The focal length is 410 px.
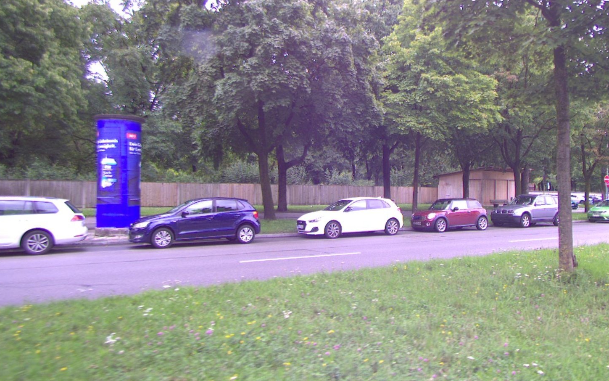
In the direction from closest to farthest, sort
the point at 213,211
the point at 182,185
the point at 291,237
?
the point at 213,211, the point at 291,237, the point at 182,185

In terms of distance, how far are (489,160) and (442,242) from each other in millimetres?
29175

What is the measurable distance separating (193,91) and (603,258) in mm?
14397

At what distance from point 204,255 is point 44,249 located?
476 cm

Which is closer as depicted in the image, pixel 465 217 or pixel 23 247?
pixel 23 247

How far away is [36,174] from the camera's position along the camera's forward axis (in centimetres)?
3042

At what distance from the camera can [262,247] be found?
439 inches

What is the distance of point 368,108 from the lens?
16.0m

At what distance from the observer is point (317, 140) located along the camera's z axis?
96.1ft

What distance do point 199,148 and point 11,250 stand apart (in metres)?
11.9

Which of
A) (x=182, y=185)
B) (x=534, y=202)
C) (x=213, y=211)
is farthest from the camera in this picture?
(x=182, y=185)

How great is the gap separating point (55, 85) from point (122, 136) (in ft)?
11.9

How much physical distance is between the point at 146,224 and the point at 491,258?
9.33 metres

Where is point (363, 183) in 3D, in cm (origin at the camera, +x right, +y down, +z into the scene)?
(599, -72, 4108)

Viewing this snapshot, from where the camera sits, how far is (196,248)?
36.7 ft

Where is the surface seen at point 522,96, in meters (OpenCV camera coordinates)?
(3.98, -1.65, 7.19)

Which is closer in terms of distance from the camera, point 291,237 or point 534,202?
point 291,237

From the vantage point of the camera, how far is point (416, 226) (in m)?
18.3

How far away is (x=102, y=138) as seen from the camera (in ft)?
48.7

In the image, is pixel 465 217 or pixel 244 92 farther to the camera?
pixel 465 217

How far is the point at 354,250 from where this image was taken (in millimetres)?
10269

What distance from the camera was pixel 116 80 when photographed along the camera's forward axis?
107ft

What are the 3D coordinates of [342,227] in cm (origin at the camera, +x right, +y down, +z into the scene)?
(142, 132, 1527)
